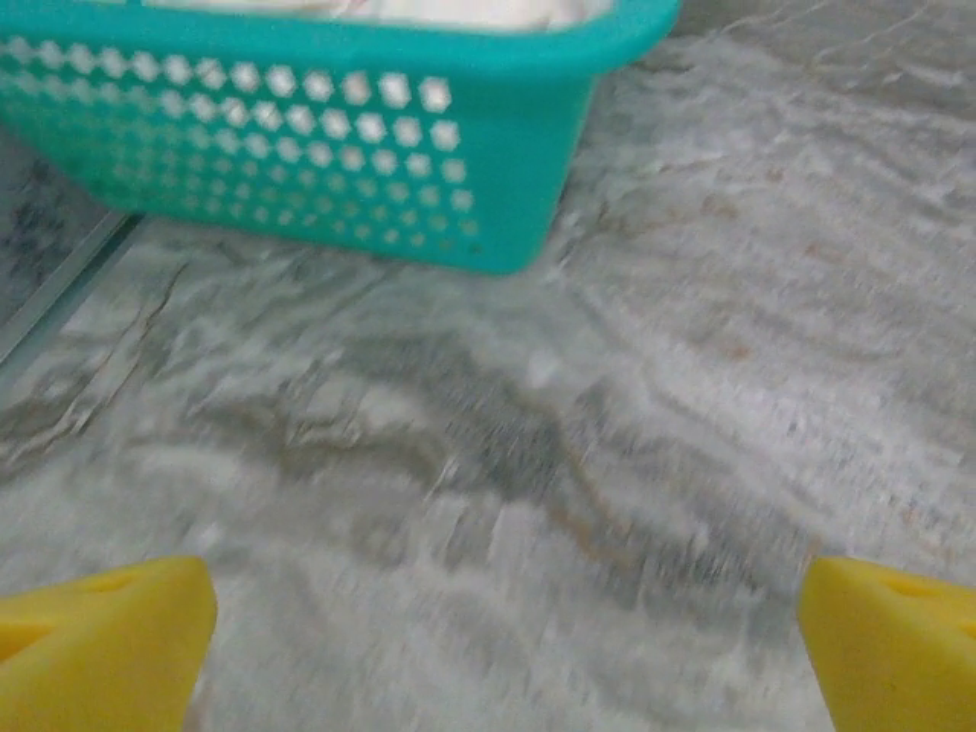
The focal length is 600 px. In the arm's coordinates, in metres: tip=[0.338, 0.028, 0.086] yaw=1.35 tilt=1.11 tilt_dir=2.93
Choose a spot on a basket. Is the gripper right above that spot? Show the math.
Basket: pixel (353, 138)
Spot straight below the gripper: (512, 678)
Error right in the picture ≈ -0.040 m
Error up in the picture ≈ 0.121 m
Picture right, in the arm's axes = (cos(yaw), sin(yaw)) = (cos(1.35), sin(1.35)) = (0.219, 0.976)
Picture up, in the arm's axes = (-sin(yaw), cos(yaw)) = (-0.976, 0.219)
Move = error right * picture right + error up * picture up = -0.040 * (0.219, 0.976) + 0.121 * (-0.976, 0.219) = (-0.127, -0.013) m
New position = tip + move = (0.338, 0.028) + (-0.127, -0.013) = (0.211, 0.015) m
Distance to move = sqrt((-0.127)^2 + (-0.013)^2) = 0.128 m
Lined up (within 0.02 m)? 0.128 >= 0.02, so no
